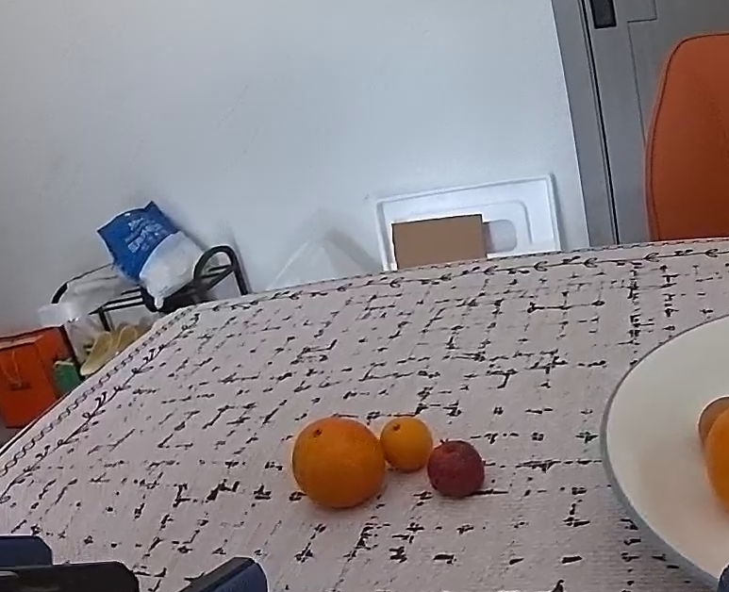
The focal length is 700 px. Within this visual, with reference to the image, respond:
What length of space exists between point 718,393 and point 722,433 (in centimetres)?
6.0

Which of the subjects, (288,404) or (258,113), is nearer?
(288,404)

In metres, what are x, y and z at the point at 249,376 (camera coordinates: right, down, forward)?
(-0.078, 0.052, 0.467)

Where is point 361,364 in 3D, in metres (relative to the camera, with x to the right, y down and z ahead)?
(-0.002, 0.042, 0.432)

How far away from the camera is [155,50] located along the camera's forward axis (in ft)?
6.36

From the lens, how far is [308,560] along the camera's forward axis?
27.6cm

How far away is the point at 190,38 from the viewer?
6.201 feet

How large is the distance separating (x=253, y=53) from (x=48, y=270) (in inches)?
43.83

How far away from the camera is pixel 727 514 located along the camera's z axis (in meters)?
0.22

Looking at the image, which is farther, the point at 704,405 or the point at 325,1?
the point at 325,1

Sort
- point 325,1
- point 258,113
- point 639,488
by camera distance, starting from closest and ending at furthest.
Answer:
point 639,488
point 325,1
point 258,113

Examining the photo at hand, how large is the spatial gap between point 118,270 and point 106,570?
197.3 centimetres

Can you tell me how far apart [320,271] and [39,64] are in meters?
1.25

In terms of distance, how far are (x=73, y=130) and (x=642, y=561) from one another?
2.27 meters

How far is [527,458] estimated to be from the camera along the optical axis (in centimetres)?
29.9

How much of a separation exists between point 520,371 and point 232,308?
33.0cm

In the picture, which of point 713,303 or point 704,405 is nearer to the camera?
point 704,405

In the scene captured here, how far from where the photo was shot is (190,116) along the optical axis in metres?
1.98

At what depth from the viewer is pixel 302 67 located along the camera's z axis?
182.4 cm

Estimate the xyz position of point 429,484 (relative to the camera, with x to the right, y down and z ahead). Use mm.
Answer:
(28, 83, 303)

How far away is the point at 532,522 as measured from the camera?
258mm

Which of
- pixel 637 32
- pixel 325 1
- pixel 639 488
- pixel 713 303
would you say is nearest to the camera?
pixel 639 488

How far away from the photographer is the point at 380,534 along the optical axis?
0.912ft
